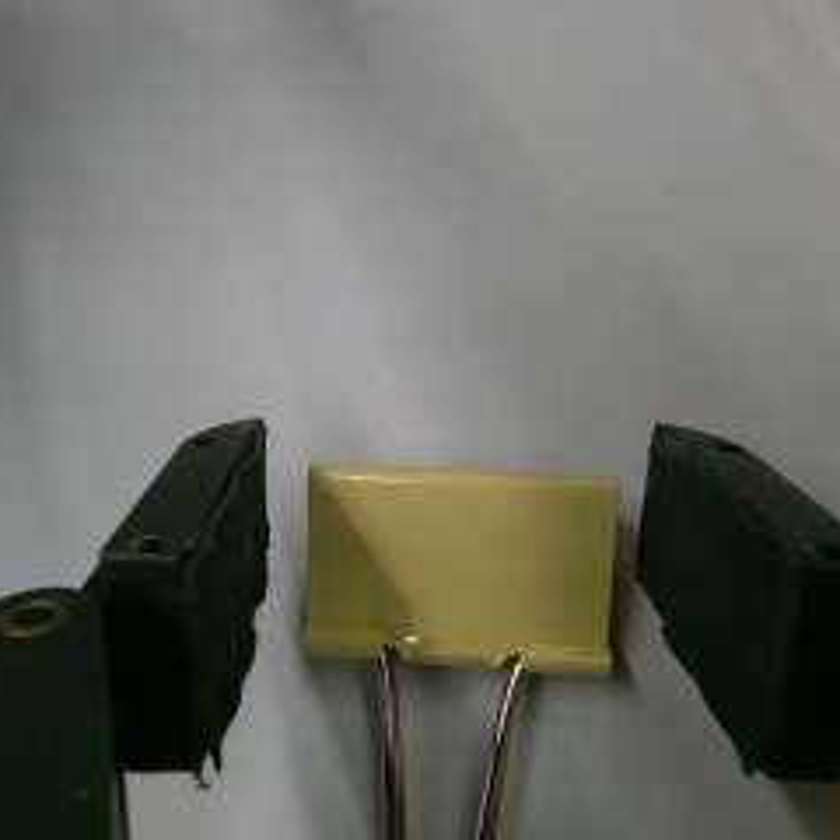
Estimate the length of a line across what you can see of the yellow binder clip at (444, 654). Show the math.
Physical span ≈ 4.2 cm
Edge pixels: (301, 648), (612, 663)
Span in the image = √((612 - 301)² + (663 - 648)²) = 311 px
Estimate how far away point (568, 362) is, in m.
0.13
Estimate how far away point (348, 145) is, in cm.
15.3
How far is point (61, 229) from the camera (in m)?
0.15
